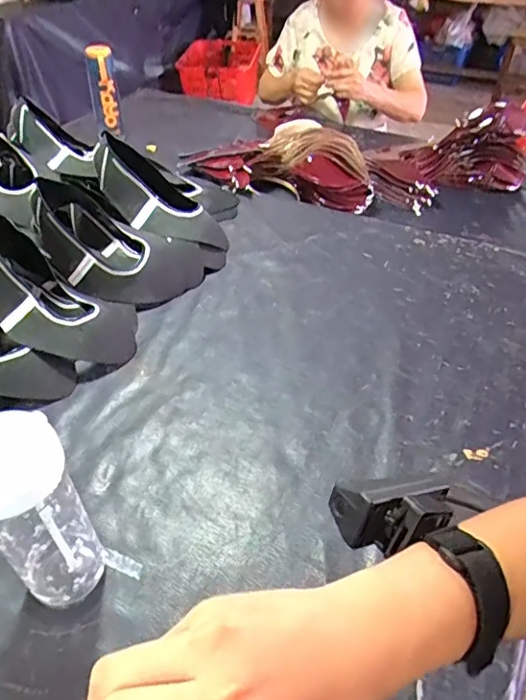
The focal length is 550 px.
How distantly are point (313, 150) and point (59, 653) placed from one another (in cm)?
98.8

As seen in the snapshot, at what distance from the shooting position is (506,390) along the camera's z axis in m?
0.729

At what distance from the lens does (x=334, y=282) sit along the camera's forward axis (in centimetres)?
91.5

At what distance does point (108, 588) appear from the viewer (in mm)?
561

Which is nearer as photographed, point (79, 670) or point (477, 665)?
point (477, 665)

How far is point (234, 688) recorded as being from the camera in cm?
19.1

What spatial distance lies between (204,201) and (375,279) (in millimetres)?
357

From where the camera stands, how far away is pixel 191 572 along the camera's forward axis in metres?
0.566

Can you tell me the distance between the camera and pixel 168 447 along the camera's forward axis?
2.275 ft

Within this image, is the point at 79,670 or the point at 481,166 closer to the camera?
the point at 79,670

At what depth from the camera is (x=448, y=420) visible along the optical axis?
0.699 metres

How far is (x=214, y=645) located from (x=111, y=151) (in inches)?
33.54

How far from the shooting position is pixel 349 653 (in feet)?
0.709

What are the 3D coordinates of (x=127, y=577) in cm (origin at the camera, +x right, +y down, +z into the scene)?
(-13.9, 23.4, 56.8)

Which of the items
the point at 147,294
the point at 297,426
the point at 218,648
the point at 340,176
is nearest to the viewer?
the point at 218,648

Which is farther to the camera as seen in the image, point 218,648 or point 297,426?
point 297,426

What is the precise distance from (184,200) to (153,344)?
0.966 feet

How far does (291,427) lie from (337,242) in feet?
1.439

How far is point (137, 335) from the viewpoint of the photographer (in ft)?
2.762

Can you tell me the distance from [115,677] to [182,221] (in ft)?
2.731

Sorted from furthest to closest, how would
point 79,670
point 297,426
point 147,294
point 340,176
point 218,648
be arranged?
point 340,176, point 147,294, point 297,426, point 79,670, point 218,648

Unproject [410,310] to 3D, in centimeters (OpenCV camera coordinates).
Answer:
(22.6, -6.1, 85.0)

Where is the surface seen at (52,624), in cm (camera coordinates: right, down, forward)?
(-20.4, 26.6, 53.6)
